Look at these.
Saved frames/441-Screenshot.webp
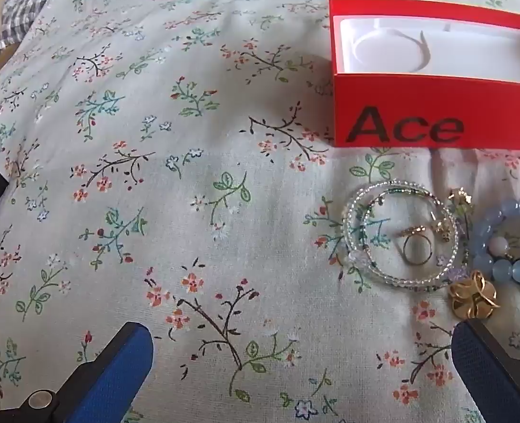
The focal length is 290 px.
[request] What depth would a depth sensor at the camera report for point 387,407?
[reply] approximately 12 centimetres
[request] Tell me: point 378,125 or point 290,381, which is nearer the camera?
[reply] point 290,381
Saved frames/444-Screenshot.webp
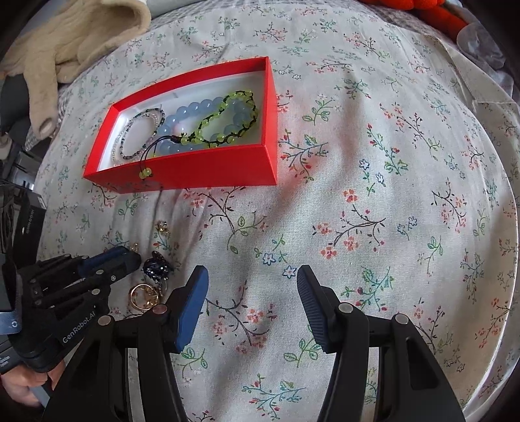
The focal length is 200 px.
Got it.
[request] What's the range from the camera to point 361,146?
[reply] approximately 15 centimetres
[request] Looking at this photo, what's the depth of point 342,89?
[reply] approximately 17 centimetres
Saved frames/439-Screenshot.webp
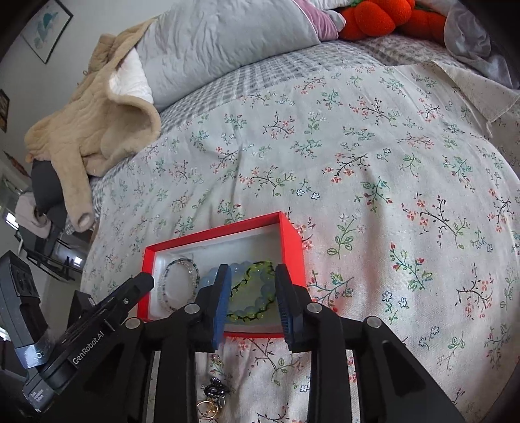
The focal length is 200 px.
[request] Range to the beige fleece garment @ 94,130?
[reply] approximately 66 centimetres
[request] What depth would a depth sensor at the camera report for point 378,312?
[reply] approximately 13 centimetres
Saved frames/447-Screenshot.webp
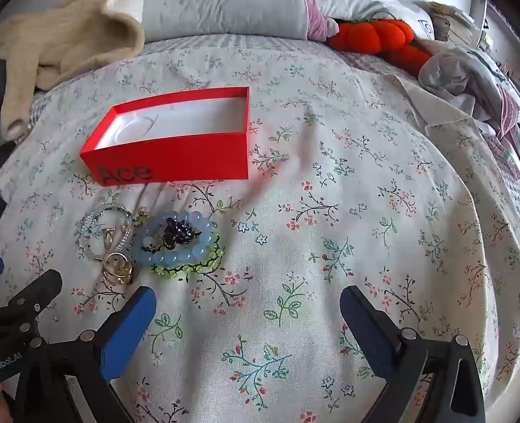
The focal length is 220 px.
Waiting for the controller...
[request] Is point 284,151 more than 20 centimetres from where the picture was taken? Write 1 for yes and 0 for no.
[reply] 1
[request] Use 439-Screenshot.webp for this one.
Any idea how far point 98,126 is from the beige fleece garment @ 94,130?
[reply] approximately 3 centimetres
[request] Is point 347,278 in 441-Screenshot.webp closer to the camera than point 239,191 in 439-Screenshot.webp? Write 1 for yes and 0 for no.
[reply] 1
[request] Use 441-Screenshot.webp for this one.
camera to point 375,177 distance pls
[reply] approximately 19 centimetres
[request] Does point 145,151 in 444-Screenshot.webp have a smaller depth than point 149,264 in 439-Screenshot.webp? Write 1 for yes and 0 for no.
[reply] 1
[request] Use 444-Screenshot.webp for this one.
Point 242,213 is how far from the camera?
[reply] approximately 15 centimetres
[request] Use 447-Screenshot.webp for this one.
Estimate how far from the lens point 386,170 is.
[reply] approximately 24 centimetres
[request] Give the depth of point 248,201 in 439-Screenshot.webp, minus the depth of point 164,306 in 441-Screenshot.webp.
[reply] 8 centimetres
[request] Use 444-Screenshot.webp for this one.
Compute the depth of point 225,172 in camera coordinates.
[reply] approximately 14 centimetres
